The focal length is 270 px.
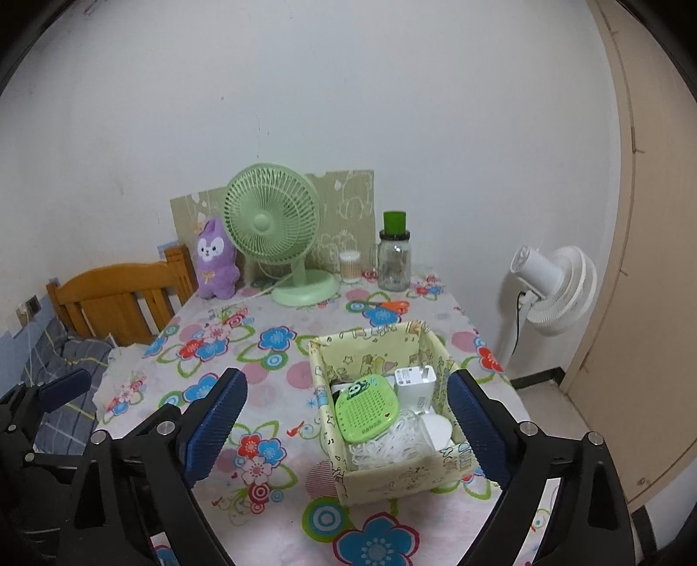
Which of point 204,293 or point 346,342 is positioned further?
point 204,293

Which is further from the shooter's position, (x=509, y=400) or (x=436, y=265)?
(x=436, y=265)

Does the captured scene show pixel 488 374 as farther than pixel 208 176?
No

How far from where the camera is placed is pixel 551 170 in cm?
61.3

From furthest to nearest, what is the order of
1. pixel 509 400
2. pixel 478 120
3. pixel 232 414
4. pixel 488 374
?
pixel 478 120 → pixel 488 374 → pixel 509 400 → pixel 232 414

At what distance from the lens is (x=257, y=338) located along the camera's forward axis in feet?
1.670

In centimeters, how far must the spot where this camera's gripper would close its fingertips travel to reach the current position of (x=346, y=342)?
21.6

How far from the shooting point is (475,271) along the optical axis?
0.783 meters

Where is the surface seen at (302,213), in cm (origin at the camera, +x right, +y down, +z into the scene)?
(-8.0, -15.5, 47.1)

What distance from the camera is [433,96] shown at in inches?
20.95

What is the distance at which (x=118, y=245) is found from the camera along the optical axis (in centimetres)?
66.6

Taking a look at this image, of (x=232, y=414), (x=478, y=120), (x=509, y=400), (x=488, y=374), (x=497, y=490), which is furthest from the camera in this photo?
(x=478, y=120)

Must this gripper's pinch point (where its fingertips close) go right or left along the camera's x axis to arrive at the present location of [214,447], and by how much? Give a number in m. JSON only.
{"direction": "left", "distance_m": 0.048}

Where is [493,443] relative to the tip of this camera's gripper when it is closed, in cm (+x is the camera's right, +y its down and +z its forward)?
(4.7, 1.1, -6.1)

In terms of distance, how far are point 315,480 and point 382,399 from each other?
0.417 feet

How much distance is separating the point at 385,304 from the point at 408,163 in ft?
1.237

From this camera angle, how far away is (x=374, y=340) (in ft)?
1.152

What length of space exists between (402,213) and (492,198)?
34.6cm

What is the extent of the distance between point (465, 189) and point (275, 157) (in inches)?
20.57

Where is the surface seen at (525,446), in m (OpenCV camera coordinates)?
(0.054, 0.044, 0.058)

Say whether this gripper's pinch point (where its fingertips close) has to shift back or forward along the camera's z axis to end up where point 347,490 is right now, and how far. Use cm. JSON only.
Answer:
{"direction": "forward", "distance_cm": 5.7}

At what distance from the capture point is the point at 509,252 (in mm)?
754

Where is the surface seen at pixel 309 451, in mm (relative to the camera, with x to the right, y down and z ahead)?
(-45, 190, 292)

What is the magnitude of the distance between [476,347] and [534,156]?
0.661 m

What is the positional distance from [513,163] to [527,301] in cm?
41.9

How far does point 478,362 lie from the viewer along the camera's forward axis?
0.401 m

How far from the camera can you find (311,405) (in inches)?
14.14
